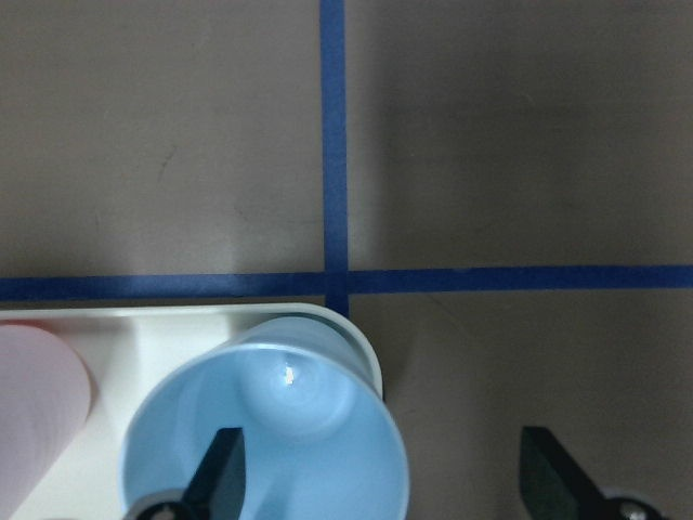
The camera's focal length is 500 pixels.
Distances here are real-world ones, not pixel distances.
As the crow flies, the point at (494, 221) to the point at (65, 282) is 18 centimetres.
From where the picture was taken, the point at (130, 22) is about 20 centimetres away.
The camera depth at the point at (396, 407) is 22 centimetres.
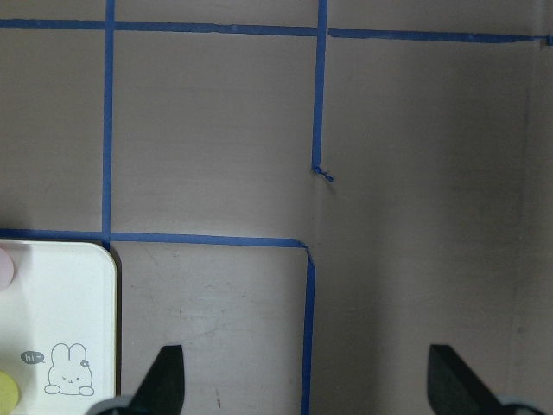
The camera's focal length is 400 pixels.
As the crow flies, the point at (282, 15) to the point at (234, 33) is 6 centimetres.
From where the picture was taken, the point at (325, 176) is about 46 centimetres away.
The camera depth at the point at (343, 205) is 46 centimetres.
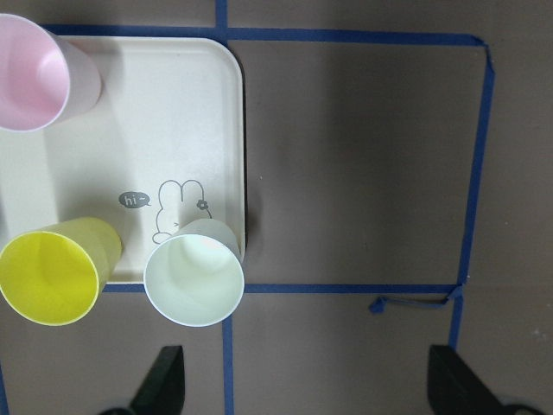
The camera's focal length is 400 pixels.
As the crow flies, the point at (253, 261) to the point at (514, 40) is 31 centimetres.
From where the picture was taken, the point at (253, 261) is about 40 centimetres away.
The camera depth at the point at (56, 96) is 34 centimetres.
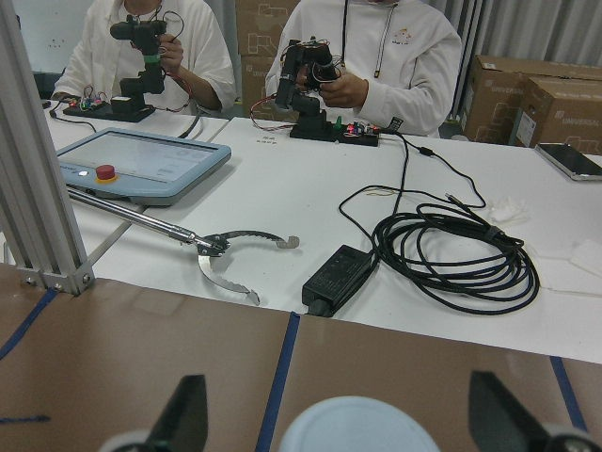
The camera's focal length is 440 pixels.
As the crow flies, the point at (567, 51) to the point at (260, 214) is 299 centimetres.
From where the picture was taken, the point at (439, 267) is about 60 centimetres away.
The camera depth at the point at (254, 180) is 81 centimetres.
